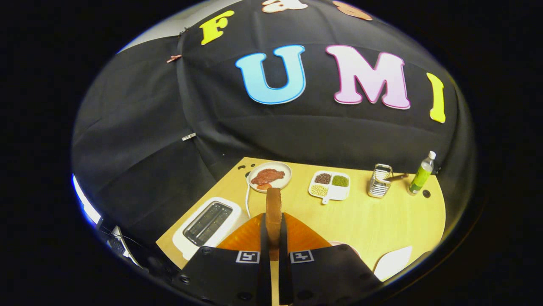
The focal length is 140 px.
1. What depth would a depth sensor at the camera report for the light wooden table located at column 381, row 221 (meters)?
roughly 0.315 meters
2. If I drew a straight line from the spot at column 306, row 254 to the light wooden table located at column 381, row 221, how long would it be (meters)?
roughly 0.454 meters
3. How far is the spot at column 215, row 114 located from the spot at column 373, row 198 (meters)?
roughly 1.003 meters
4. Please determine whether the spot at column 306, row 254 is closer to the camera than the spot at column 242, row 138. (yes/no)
yes
